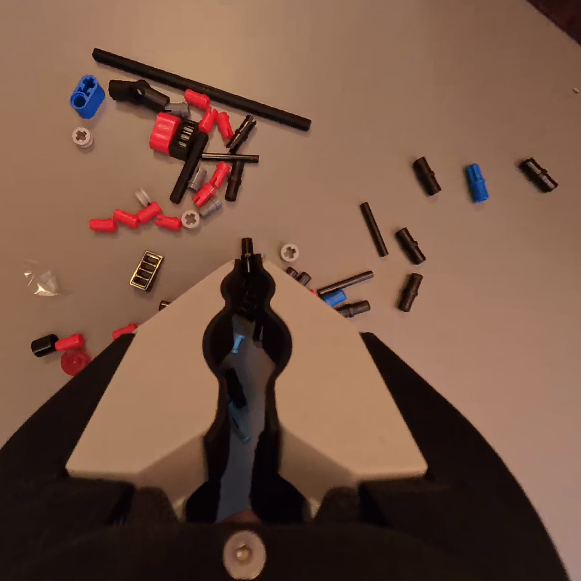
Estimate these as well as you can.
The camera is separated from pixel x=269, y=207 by 6.2 inches.
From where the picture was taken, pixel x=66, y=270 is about 5.7 inches away.
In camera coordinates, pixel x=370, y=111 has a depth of 6.5 inches.
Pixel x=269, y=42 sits 6.3 inches from the camera.
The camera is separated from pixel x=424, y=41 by 6.7 inches.
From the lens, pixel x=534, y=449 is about 6.5 inches away.
